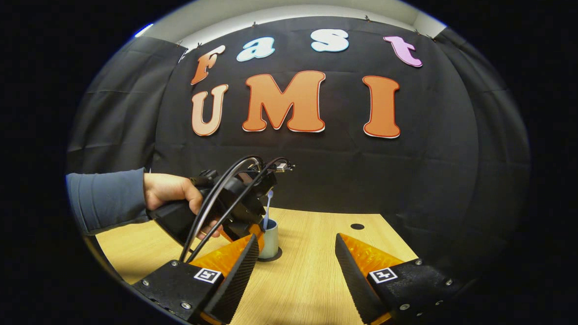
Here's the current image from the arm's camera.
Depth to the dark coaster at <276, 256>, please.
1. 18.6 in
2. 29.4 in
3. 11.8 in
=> 3. 11.8 in
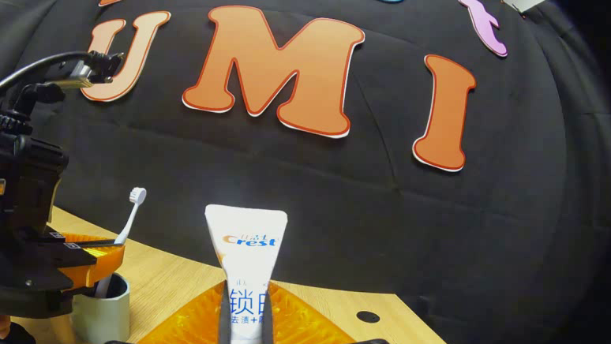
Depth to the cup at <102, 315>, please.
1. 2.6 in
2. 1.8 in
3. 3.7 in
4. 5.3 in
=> 4. 5.3 in
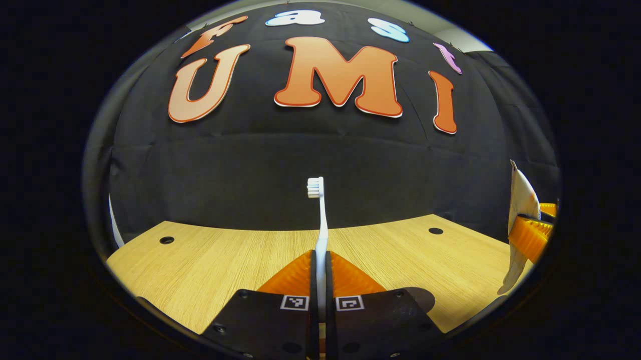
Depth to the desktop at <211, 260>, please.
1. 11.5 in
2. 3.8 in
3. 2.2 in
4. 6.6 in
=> 1. 11.5 in
